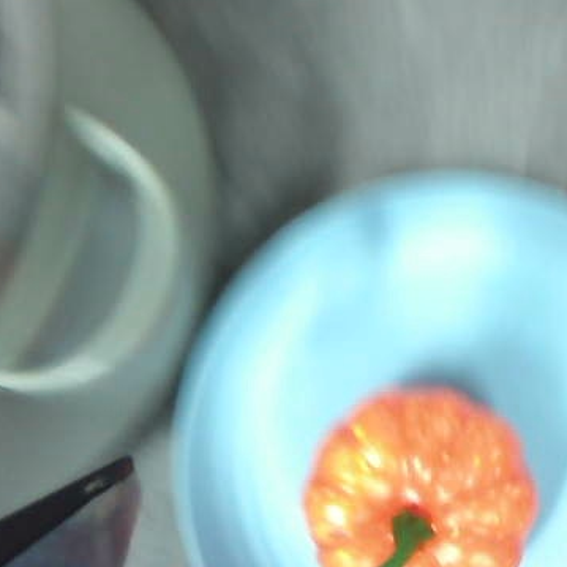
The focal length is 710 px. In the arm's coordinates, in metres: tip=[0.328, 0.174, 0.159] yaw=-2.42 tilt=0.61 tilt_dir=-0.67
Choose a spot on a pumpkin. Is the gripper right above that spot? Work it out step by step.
Pumpkin: pixel (417, 499)
Spot straight below the gripper: (412, 488)
Offset right in the image ≈ 0.001 m
Offset up in the image ≈ -0.003 m
Image right, in the arm's axes = (cos(yaw), sin(yaw)) = (cos(-2.42), sin(-2.42)) = (-0.751, -0.661)
Image up, in the arm's axes = (-sin(yaw), cos(yaw)) = (0.661, -0.751)
Move = offset right · image right + offset up · image up = 0.001 · (-0.751, -0.661) + (-0.003) · (0.661, -0.751) = (-0.003, 0.002) m
Goal = tip + move = (0.328, 0.174) + (-0.003, 0.002) = (0.325, 0.176) m
Distance to move = √((-0.003)² + 0.002²) = 0.004 m
Lined up (within 0.02 m)? 0.004 < 0.02, so yes
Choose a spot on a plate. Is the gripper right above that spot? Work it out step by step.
Plate: pixel (495, 278)
Spot straight below the gripper: (412, 488)
Offset right in the image ≈ 0.029 m
Offset up in the image ≈ 0.083 m
Image right, in the arm's axes = (cos(yaw), sin(yaw)) = (cos(-2.42), sin(-2.42)) = (-0.751, -0.661)
Image up, in the arm's axes = (-sin(yaw), cos(yaw)) = (0.661, -0.751)
Move = offset right · image right + offset up · image up = 0.029 · (-0.751, -0.661) + 0.083 · (0.661, -0.751) = (0.033, -0.082) m
Goal = tip + move = (0.328, 0.174) + (0.033, -0.082) = (0.361, 0.092) m
Distance to move = √(0.033² + (-0.082)²) = 0.088 m
Lined up (within 0.02 m)? 0.088 ≥ 0.02, so no
